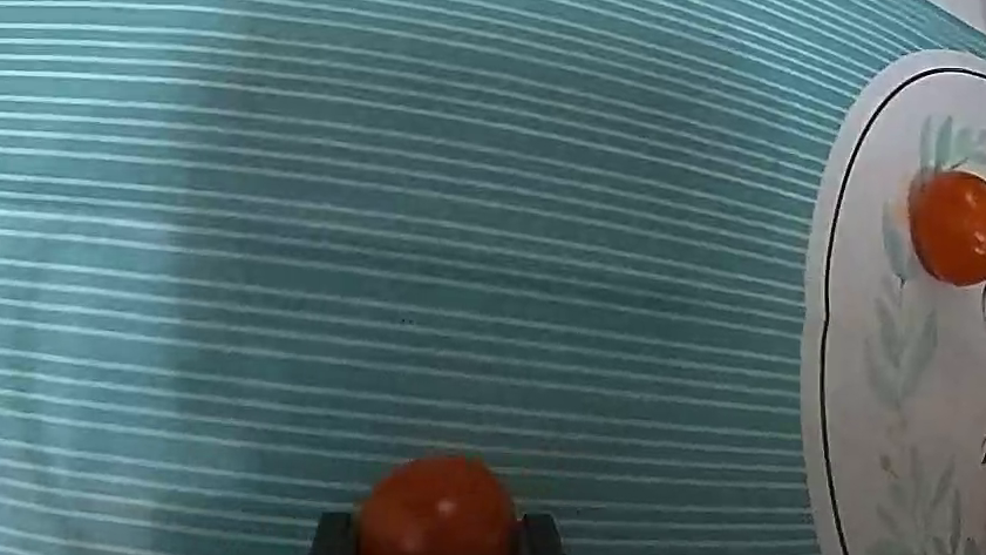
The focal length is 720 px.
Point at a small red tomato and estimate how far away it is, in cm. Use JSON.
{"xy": [437, 522], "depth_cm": 10.9}
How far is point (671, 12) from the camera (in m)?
0.146
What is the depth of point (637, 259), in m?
0.141
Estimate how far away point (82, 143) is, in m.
0.123
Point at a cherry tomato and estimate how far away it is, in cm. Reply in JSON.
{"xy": [958, 220], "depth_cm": 13.8}
